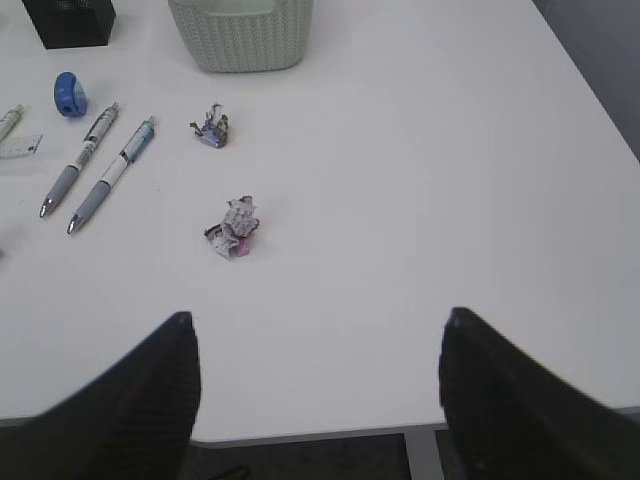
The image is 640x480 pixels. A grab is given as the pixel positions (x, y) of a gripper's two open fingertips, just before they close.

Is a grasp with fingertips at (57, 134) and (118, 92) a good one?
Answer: No

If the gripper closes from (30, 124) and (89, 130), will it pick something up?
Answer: No

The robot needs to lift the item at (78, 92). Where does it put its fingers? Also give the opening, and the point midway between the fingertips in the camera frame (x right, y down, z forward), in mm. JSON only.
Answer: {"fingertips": [[46, 102], [104, 107]], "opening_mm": 61, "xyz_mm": [-252, -118, 506]}

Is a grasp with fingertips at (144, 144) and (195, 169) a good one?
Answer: No

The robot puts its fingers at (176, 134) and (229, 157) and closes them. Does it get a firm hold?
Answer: No

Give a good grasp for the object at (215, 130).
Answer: [[182, 136], [239, 125]]

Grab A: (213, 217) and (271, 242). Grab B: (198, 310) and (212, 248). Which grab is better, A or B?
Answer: A

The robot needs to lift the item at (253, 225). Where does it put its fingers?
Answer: [[224, 261], [253, 201]]

